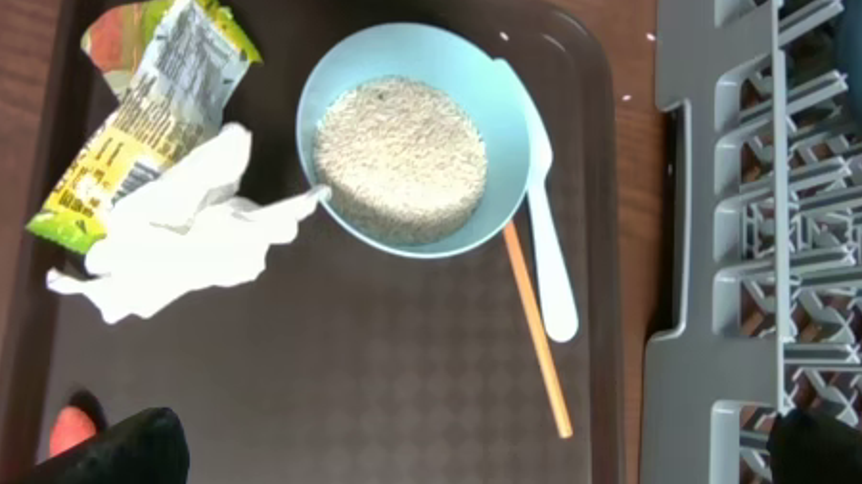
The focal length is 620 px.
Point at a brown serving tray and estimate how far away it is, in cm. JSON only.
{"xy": [345, 372], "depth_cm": 31.6}
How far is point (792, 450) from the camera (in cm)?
9.2
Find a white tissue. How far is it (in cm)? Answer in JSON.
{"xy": [186, 242], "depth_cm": 27.1}
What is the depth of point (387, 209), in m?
0.327
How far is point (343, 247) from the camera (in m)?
0.327
